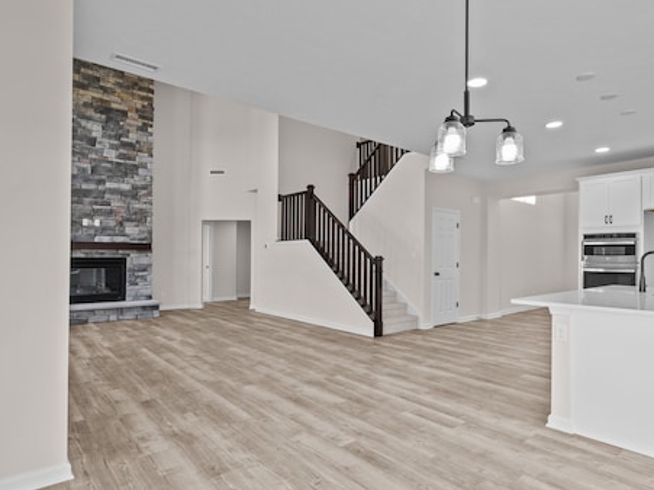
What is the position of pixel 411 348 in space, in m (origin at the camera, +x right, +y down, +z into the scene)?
(1.12, 1.37, 5.41)

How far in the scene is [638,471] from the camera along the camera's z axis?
226cm

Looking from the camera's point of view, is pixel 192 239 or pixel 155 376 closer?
pixel 155 376

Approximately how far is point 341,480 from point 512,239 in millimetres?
7802

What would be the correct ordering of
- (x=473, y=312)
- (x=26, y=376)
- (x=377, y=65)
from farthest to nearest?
(x=473, y=312)
(x=377, y=65)
(x=26, y=376)

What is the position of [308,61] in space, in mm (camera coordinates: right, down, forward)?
(-138, -1468, 3467)

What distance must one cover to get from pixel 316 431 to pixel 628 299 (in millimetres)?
2564

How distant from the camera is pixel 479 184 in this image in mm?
7863

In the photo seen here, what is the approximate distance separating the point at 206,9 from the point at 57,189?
1425 mm

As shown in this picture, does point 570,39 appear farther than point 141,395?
No

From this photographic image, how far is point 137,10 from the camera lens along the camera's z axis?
2842 millimetres

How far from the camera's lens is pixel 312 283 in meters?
7.51

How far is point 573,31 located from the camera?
2.79 meters

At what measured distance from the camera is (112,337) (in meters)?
6.32

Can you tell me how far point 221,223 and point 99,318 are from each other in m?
3.94

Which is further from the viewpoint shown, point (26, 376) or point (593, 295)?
point (593, 295)

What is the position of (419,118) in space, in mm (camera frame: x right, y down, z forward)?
(1076, -1444, 4809)

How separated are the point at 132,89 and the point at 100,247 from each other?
3.08 meters

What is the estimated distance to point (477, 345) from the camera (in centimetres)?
554

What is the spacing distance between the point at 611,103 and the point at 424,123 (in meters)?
1.93

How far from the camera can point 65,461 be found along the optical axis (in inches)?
94.3

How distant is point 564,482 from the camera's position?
217cm

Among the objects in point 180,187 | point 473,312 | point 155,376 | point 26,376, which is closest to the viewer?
point 26,376
